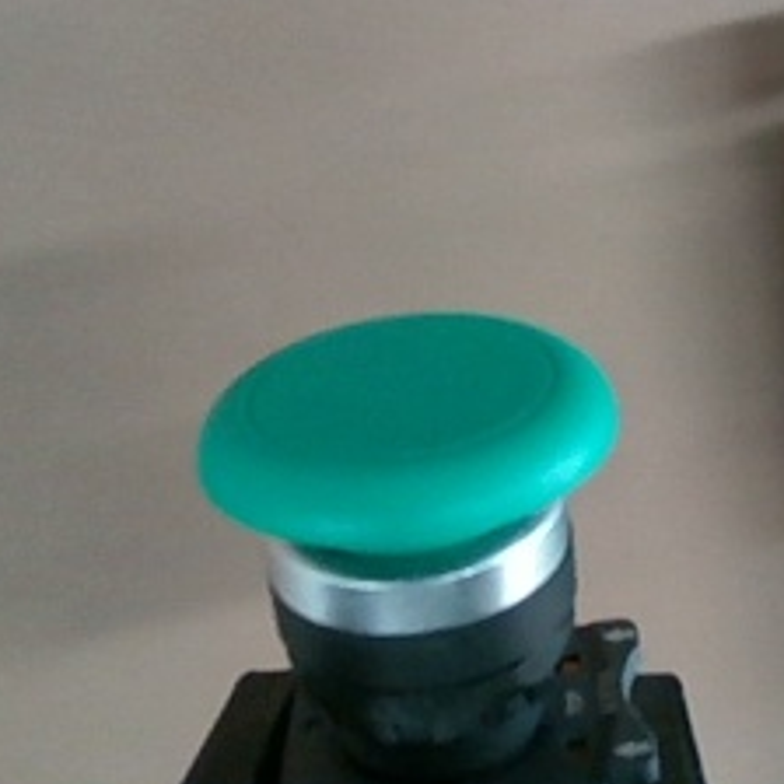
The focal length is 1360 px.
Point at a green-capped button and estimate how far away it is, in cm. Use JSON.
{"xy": [414, 432], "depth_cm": 12.2}
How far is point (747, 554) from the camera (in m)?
0.30
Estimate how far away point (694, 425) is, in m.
0.29
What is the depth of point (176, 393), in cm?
27.2
